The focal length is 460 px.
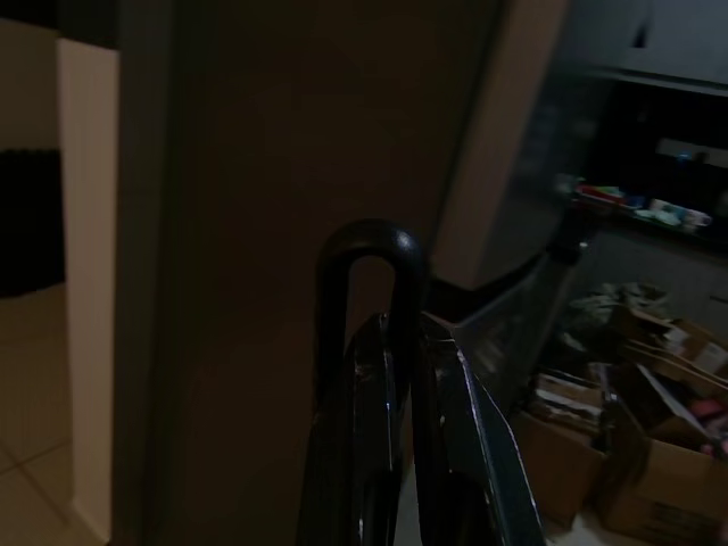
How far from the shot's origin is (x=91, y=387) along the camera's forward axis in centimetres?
84.0

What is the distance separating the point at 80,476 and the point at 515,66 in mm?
1079

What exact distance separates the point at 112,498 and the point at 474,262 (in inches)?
33.51

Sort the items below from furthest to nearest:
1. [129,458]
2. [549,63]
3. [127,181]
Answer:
[129,458] → [127,181] → [549,63]

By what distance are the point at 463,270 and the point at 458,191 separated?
86 mm

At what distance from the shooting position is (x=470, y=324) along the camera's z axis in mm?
556

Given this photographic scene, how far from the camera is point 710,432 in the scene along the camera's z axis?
1.330m

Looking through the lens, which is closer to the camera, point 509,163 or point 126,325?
point 509,163

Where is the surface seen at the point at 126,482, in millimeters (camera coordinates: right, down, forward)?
(-468, 419, 891)

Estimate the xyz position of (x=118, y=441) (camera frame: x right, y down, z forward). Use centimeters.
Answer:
(-46.6, 32.6, 86.0)

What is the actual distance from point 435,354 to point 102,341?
84.9cm

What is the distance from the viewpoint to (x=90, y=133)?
2.200 feet

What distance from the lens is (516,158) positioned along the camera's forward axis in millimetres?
456

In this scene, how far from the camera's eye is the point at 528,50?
16.71 inches

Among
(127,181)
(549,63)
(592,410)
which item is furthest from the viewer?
(592,410)

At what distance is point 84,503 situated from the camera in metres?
0.939

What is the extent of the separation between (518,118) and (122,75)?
525mm

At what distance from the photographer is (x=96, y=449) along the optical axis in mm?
880

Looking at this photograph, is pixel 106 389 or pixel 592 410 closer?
pixel 106 389

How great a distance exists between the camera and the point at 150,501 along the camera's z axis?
3.070 ft

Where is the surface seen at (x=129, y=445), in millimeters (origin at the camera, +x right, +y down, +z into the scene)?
(-456, 340, 878)
